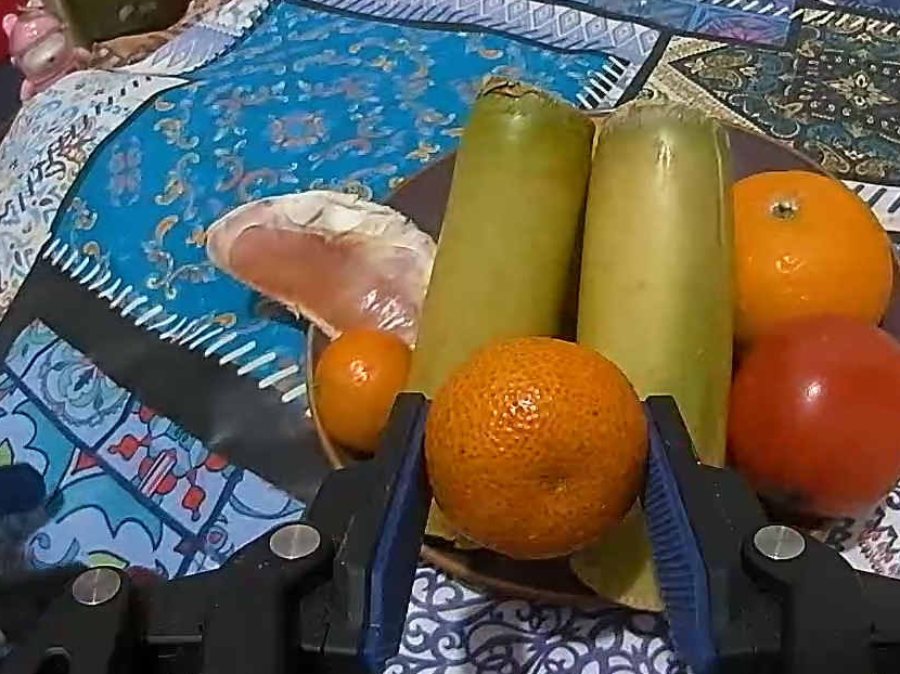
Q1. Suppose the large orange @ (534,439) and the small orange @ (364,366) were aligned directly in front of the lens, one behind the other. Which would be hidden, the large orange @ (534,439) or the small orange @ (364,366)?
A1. the small orange

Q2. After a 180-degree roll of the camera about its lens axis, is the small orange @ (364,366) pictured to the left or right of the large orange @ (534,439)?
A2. right

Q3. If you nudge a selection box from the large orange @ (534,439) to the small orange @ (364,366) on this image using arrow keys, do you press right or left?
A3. left

